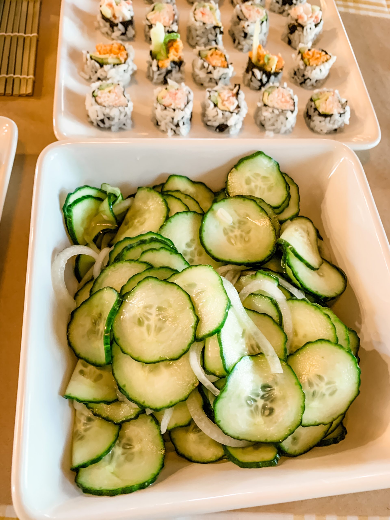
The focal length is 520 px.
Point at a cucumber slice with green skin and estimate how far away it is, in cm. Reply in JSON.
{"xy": [259, 402], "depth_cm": 25.2}
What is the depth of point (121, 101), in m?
0.42
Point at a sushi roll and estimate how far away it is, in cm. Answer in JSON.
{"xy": [165, 56], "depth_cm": 45.6}
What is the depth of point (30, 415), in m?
0.24
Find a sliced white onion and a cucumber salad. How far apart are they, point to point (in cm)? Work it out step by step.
Sliced white onion: at (253, 328), depth ≈ 26.2 cm
Cucumber salad: at (199, 328), depth ≈ 25.4 cm
Difference across the image ≈ 2.7 cm
Depth difference = 26.2 - 25.4 = 0.8 cm
Total distance = √(difference across the image² + depth difference²) = √(2.7² + 0.8²) = 2.8 cm
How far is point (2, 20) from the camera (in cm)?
46.2
